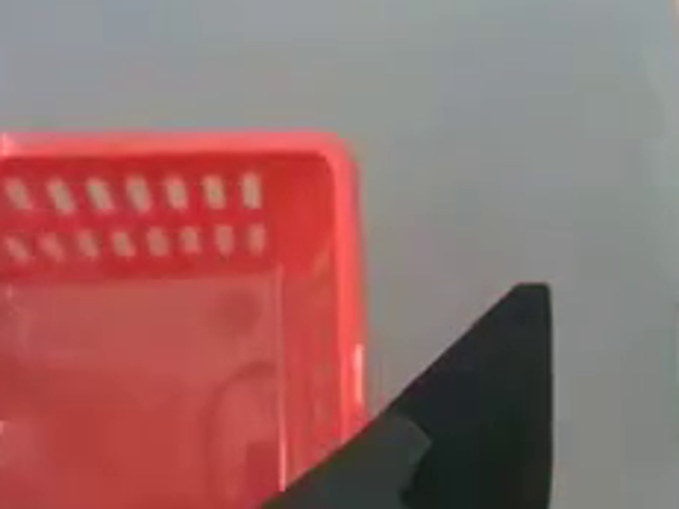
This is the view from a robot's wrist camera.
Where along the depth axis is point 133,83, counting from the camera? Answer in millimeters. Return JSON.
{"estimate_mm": 236}
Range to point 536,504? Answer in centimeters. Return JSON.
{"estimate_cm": 7.6}
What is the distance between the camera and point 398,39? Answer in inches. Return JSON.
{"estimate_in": 9.5}
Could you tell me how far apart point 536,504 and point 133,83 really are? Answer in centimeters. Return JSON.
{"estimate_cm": 18.2}
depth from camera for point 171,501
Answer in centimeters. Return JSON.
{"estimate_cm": 21.6}
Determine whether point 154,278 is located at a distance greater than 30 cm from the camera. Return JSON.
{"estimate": false}
